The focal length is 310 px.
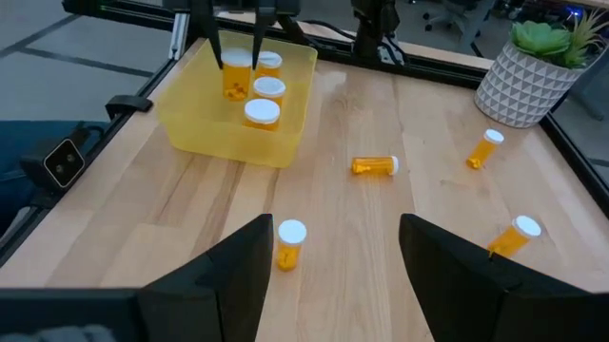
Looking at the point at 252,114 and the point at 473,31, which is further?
the point at 473,31

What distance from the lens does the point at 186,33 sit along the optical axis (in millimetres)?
586

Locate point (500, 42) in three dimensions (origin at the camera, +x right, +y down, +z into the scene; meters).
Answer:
(2.021, -1.360, 3.185)

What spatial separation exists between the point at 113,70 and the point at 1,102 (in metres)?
0.566

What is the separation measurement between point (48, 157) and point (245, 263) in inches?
13.77

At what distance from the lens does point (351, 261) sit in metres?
0.341

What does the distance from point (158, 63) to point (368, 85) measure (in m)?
1.891

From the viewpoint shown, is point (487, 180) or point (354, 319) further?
point (487, 180)

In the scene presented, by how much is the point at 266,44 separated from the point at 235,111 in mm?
145

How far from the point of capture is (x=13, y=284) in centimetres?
27.5

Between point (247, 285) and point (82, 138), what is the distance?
1.287 feet

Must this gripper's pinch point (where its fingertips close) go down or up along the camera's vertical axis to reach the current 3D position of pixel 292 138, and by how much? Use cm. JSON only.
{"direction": "up", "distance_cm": 6.0}

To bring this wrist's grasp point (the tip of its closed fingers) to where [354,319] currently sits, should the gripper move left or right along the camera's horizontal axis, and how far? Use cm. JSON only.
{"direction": "right", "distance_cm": 3.6}

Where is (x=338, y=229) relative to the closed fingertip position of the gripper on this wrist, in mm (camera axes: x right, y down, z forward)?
(28, 49, 259)

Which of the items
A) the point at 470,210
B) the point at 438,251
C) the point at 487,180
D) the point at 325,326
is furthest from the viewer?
the point at 487,180

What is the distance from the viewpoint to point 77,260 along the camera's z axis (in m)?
0.297

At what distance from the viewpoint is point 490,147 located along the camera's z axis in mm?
453

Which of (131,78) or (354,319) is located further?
(131,78)

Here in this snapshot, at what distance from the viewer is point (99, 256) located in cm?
30.4

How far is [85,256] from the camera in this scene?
0.989 ft

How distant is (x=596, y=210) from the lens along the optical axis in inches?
18.01

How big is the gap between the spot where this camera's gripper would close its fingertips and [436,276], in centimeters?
3.8

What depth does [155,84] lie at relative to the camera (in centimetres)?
51.2

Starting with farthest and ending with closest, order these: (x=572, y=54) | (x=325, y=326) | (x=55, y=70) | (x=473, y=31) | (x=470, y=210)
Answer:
(x=473, y=31) > (x=55, y=70) > (x=572, y=54) > (x=470, y=210) > (x=325, y=326)

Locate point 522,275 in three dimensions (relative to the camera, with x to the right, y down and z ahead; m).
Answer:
(0.044, 0.021, 0.062)

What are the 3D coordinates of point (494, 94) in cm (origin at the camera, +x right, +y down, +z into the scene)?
(35.4, -14.7, 57.5)

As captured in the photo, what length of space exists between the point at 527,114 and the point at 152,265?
644 millimetres
